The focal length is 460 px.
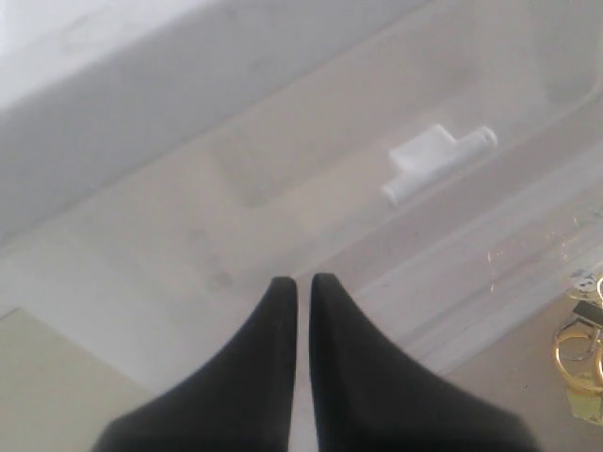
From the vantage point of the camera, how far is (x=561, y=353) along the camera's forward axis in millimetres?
248

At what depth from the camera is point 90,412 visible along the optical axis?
12.05 inches

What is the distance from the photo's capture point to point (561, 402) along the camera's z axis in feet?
0.763

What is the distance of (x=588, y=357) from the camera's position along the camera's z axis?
0.242 m

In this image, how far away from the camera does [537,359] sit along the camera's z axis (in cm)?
24.9

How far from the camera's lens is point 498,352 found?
0.841 feet
